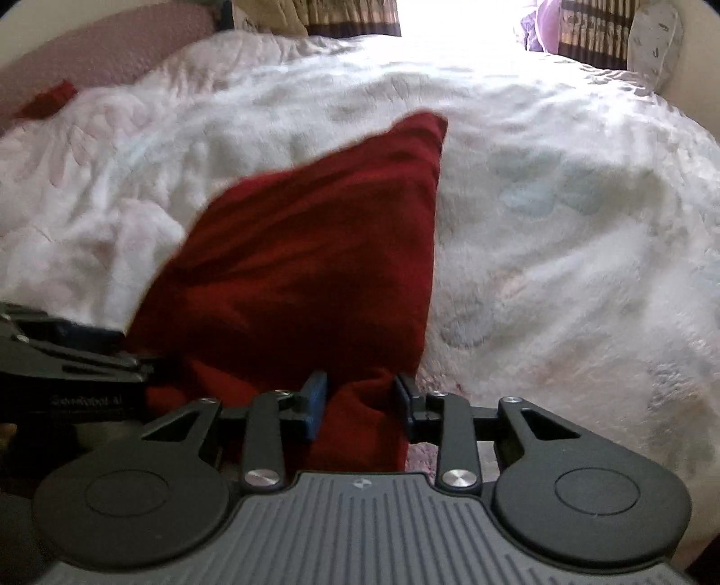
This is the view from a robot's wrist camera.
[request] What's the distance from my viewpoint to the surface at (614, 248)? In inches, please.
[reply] 8.8
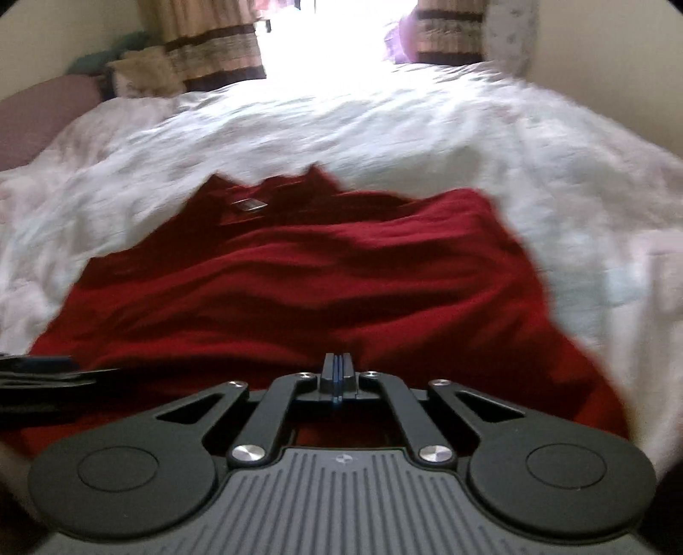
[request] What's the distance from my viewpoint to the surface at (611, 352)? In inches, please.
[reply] 5.5
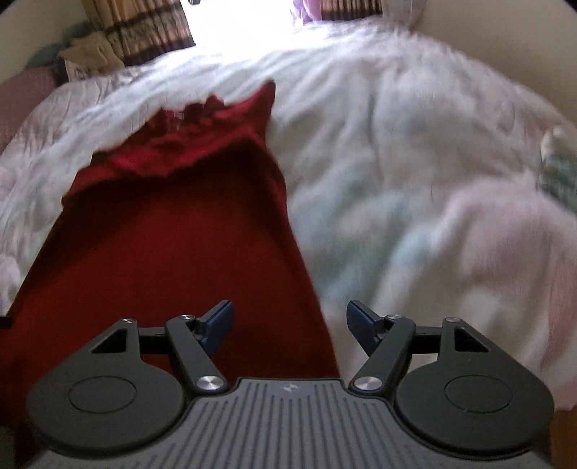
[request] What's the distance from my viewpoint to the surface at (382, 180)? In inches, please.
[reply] 10.4
